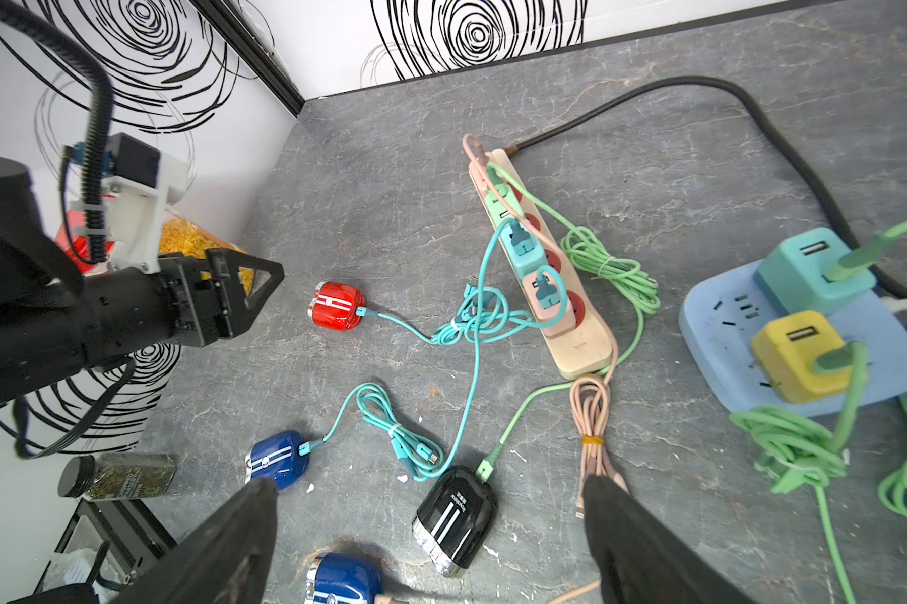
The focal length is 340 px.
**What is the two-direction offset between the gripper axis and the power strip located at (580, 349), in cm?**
Right by 12.2 centimeters, down by 7.0 centimeters

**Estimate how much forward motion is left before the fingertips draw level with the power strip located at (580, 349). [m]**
0.171 meters

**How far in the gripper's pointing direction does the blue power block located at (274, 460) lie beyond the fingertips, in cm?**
19.5 centimeters

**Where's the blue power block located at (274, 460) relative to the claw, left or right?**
Left

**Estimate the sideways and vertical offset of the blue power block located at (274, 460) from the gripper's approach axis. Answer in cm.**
Left by 17.2 centimeters, down by 22.5 centimeters

